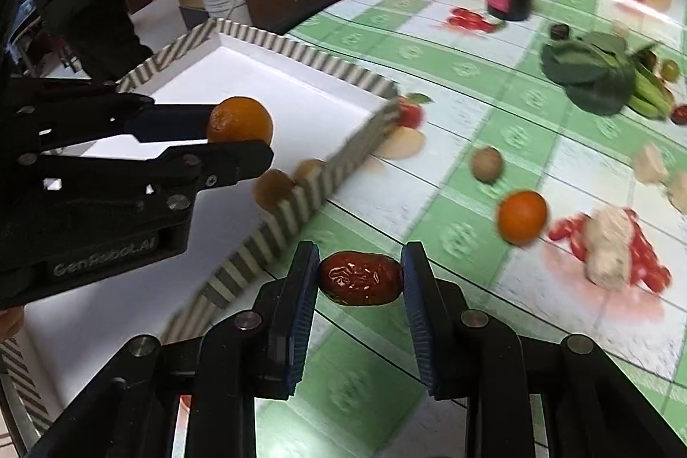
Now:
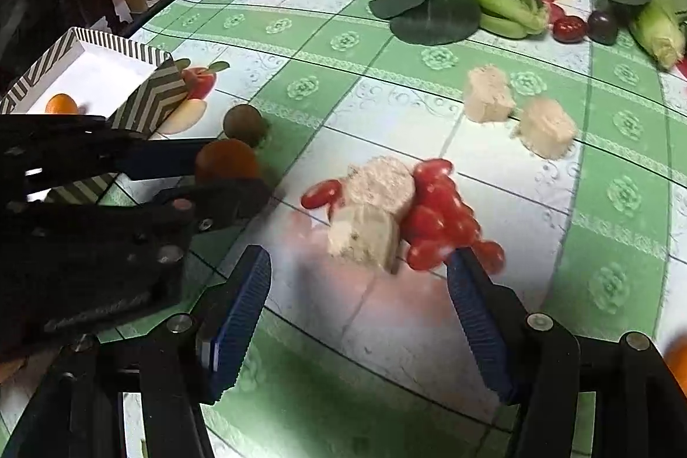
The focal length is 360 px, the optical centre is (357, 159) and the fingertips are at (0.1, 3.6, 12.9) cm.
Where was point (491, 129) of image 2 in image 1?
[651, 189]
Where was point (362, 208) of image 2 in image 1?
[617, 242]
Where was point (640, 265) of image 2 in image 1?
out of view
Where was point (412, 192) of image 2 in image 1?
[632, 232]
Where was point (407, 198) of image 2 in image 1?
[630, 235]
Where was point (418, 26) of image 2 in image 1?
[586, 96]
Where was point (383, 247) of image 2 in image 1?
[628, 269]
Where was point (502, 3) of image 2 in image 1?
[649, 91]
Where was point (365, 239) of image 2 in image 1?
[624, 263]
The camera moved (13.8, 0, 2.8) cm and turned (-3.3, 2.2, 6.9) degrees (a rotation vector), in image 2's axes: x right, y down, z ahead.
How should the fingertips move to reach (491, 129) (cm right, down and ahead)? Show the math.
Same point in image 1: (651, 189)
Lens distortion: too large to triangulate
Depth by eye ≈ 17.7 cm
Right of the camera ≈ 7.0 cm
Down from the camera ≈ -1.6 cm
From the fingertips = (right, down, depth) - fingertips = (7.0, -1.6, 17.7) - (0.1, 3.6, 12.9) = (6.9, -5.2, 4.8) cm
Between the fingers? no
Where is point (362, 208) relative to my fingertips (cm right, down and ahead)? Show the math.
Same point in image 1: (617, 242)
Lens distortion: too large to triangulate
Depth by eye ≈ 13.5 cm
Right of the camera = (x - centre x) × depth / focal length = (362 - 357) × 13.5 / 360 = 0.2 cm
Down from the camera = (y - centre y) × depth / focal length = (208 - 159) × 13.5 / 360 = 1.8 cm
From the fingertips = (right, down, depth) - fingertips = (0.2, 1.8, 13.5) - (0.1, 3.6, 12.9) = (0.1, -1.8, 0.6) cm
Between the fingers? maybe
